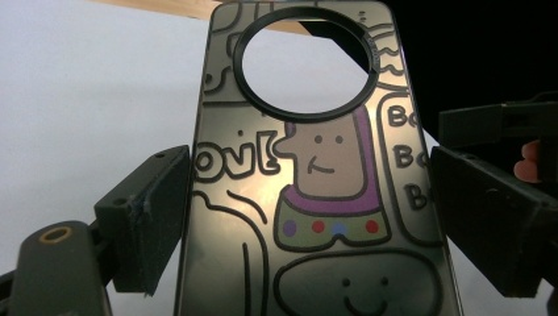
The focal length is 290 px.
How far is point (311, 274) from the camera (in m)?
0.071
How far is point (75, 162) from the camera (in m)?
0.157
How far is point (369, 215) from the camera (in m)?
0.076
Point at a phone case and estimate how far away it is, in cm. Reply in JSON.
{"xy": [315, 237], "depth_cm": 7.4}
